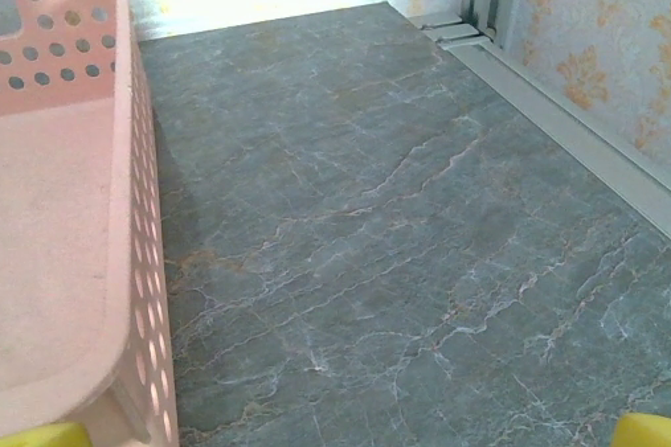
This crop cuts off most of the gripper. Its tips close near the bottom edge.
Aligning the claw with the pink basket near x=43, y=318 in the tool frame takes 12.2 centimetres left and 4.3 centimetres down.
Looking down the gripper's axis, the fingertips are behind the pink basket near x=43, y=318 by 10.4 centimetres.
